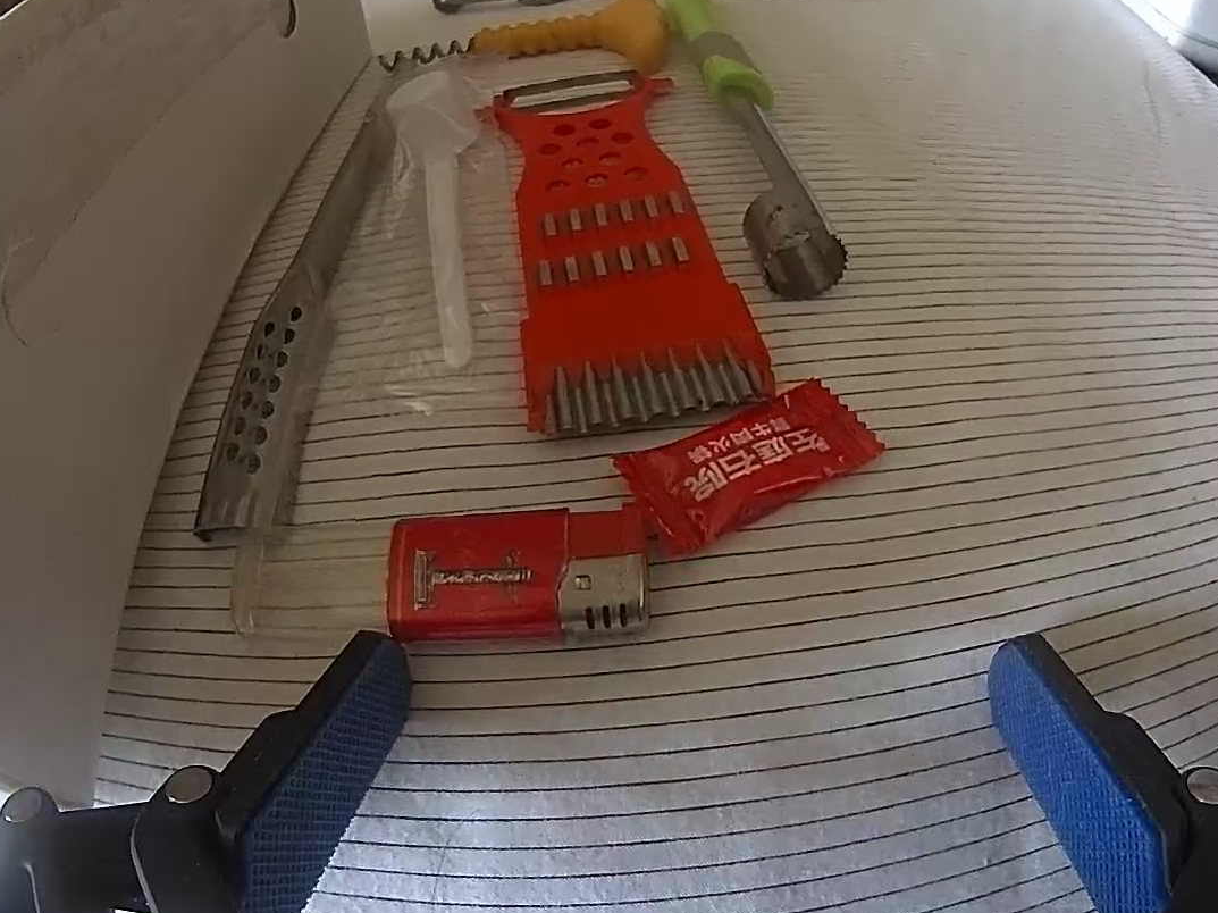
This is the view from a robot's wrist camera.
What does the red sachet at (732, 471) measure across? Report lengths in inches. Answer in a sentence.
To fit around the red sachet at (732, 471), the fingers should spread 0.8 inches.

If you stretched a string from the red sachet at (732, 471) straight to the red grater at (638, 328), how long would it be? Report lengths in inches. Answer in a sentence.
Going straight from the red sachet at (732, 471) to the red grater at (638, 328) covers 1.5 inches.

I need to know which is nearer the camera, the green-handled corer at (796, 251) or the red sachet at (732, 471). Answer in a sentence.
Between the green-handled corer at (796, 251) and the red sachet at (732, 471), the lens is nearest to the red sachet.

